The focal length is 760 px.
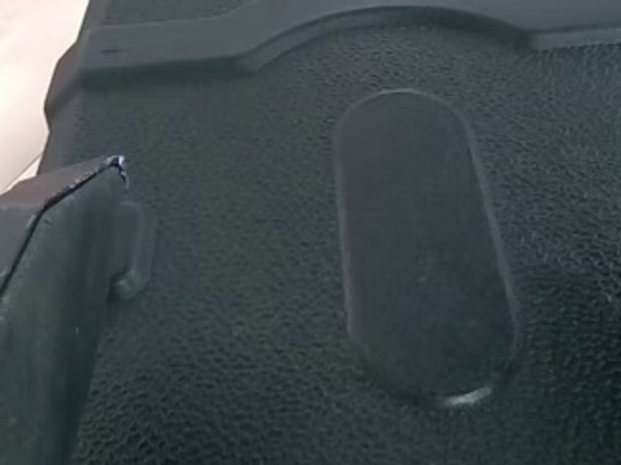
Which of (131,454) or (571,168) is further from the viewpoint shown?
(571,168)

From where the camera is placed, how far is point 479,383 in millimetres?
101

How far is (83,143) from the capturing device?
139mm

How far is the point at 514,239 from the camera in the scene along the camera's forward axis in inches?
4.55

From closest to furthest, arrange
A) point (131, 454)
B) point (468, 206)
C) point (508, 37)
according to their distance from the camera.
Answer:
point (131, 454) → point (468, 206) → point (508, 37)

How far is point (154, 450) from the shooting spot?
0.326 feet

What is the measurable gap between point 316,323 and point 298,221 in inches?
0.76

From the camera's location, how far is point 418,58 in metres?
0.147

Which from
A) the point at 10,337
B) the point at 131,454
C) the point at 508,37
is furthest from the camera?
the point at 508,37

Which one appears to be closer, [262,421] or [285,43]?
[262,421]

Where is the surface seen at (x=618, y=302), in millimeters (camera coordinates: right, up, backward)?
(43, -10, -107)

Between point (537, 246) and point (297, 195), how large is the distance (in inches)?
1.53

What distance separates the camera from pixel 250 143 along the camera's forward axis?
0.445 feet

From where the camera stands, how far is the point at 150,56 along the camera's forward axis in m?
0.151

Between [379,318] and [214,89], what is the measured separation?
0.062 m

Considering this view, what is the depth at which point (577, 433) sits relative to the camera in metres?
0.096

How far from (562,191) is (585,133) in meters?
0.016

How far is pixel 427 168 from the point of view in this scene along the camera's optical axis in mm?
127

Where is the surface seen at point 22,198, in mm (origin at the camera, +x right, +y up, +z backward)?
(-30, 4, -79)

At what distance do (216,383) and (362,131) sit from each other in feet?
0.173

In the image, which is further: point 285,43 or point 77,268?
point 285,43

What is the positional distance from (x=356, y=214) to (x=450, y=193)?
16 millimetres

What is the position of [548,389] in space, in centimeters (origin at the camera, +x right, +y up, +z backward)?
(3.1, -2.0, -10.0)
